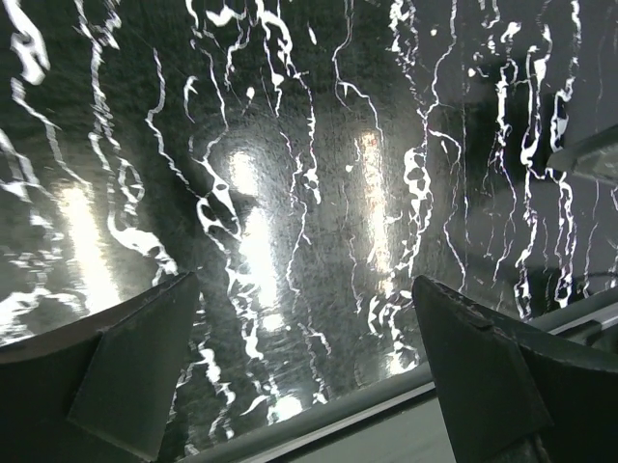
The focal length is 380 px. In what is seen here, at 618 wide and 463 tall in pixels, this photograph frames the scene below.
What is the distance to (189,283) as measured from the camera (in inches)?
5.41

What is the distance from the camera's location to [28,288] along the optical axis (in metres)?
0.225

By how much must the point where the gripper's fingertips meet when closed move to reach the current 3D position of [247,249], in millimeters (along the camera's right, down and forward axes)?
(-43, -9, 122)

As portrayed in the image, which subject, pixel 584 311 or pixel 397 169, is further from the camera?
pixel 584 311

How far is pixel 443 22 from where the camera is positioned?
0.291 metres

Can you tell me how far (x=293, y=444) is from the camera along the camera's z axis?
325mm

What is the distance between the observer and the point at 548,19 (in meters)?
0.329

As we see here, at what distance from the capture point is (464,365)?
10.2 cm

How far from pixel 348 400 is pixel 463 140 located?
25.0cm

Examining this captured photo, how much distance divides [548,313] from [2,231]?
0.496m

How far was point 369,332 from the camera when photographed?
326 millimetres

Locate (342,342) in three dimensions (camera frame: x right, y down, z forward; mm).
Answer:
(27, 91, 318)

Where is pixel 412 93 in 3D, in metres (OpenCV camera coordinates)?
(0.080, -0.111, 0.294)

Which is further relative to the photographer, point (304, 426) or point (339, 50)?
point (304, 426)

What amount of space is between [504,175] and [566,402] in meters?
0.328

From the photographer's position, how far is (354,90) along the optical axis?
0.276 metres

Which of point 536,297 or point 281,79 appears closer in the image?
point 281,79

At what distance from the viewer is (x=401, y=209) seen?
1.023 feet

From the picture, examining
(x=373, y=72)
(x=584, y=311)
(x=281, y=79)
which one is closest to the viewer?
(x=281, y=79)

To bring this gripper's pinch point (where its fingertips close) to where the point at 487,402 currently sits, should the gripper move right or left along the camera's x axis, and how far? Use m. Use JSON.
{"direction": "right", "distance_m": 0.044}

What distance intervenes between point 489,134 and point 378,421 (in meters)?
0.281

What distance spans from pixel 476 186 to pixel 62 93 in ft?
1.044

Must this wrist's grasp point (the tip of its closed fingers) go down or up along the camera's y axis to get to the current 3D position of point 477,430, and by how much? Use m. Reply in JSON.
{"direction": "down", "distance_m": 0.030}

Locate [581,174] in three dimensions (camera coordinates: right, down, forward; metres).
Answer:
(0.201, -0.045, 0.275)

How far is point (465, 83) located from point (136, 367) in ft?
1.046

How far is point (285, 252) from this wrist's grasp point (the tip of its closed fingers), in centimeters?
13.4

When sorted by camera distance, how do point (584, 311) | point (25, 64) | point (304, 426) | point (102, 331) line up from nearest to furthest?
point (102, 331), point (25, 64), point (304, 426), point (584, 311)
